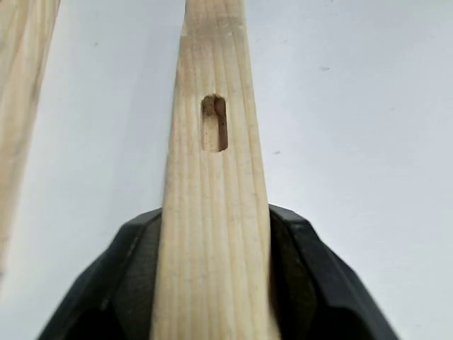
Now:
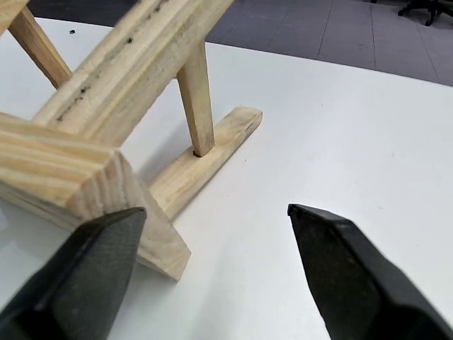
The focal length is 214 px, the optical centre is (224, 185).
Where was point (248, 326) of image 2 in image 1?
out of view
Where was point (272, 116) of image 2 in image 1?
out of view
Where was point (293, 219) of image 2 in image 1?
on the gripper
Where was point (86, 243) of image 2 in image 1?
on the gripper
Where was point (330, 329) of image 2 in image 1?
on the gripper
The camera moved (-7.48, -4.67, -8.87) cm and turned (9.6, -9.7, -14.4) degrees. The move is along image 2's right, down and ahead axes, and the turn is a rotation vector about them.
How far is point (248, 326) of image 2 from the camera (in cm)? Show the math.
In image 1: out of view, so can't triangulate
Depth ≈ 16.1 cm
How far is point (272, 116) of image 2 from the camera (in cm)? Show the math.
In image 1: out of view, so can't triangulate
Depth ≈ 28.5 cm
